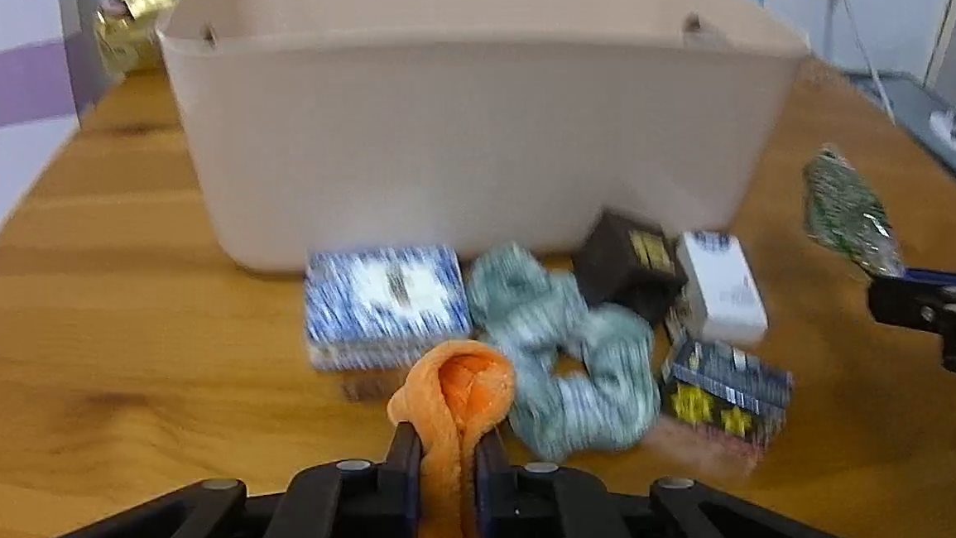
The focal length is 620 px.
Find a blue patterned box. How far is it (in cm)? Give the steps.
Location: (381, 305)
Edge pixels: (305, 314), (466, 301)
Apparent size = √((466 − 305)² + (314 − 301)²) = 162 px
Real size ≈ 6.3 cm
Depth = focal length × real size ÷ apparent size = 620 × 6.3 ÷ 162 = 24.1 cm
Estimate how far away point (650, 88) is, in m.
0.228
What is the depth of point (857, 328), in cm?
27.3
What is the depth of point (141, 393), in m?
0.230
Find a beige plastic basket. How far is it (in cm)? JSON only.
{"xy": [468, 92], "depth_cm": 21.7}
